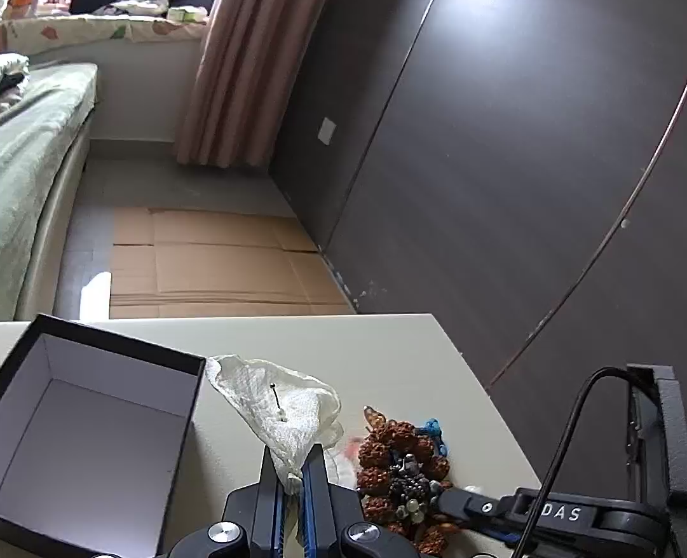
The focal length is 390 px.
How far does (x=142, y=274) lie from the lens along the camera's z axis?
0.94 metres

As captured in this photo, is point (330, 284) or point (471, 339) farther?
point (330, 284)

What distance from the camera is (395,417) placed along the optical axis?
0.28m

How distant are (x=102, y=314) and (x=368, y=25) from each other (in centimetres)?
119.4

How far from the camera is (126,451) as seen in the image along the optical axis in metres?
0.18

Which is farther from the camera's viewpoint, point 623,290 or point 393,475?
point 623,290

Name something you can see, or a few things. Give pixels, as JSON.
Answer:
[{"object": "crumpled white translucent plastic bag", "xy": [287, 408]}]

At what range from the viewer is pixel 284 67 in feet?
4.63

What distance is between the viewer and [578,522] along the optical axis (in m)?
0.12

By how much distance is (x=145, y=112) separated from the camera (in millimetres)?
1375

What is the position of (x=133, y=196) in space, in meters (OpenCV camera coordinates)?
(-0.729, -0.326, 1.235)

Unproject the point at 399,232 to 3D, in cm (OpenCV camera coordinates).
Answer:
(14.4, -12.1, 100.0)

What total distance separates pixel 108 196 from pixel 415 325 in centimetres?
124.1

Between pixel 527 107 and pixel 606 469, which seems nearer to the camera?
pixel 606 469

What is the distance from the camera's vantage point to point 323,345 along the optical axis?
31.8cm

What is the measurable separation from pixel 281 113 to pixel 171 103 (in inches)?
18.20

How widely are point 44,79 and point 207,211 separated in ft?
2.43

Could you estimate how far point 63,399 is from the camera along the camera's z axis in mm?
183
